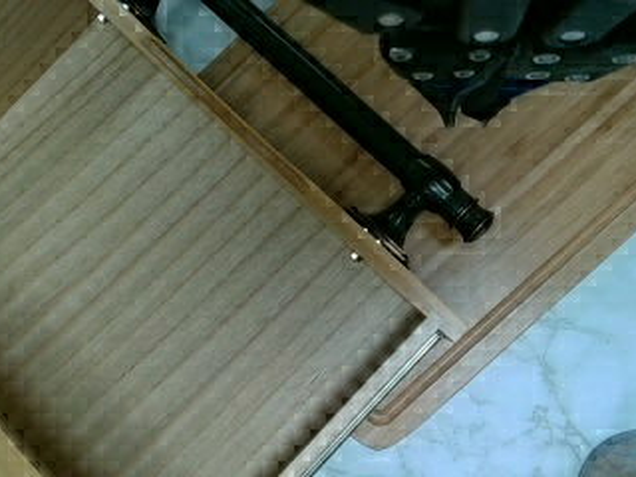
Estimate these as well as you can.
nearer the camera? the metal runner @ (x=368, y=408) or the flat rounded-corner wooden cutting board @ (x=549, y=187)
Tell me briefly.
=> The metal runner is closest.
Is the gap between the camera and the surface at (x=8, y=165) smaller than 230 millimetres?
=> No
What distance separates the flat rounded-corner wooden cutting board @ (x=549, y=187) from the surface at (x=607, y=330) (millimetres)? Tell me briefly.
=> Around 103 millimetres.
